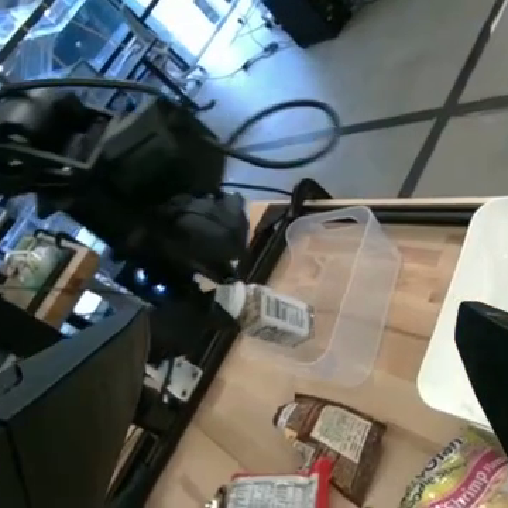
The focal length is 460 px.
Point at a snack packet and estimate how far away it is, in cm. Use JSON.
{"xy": [330, 431], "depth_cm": 47.3}
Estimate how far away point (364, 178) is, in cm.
217.6
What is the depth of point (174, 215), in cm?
37.2
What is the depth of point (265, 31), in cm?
433.1
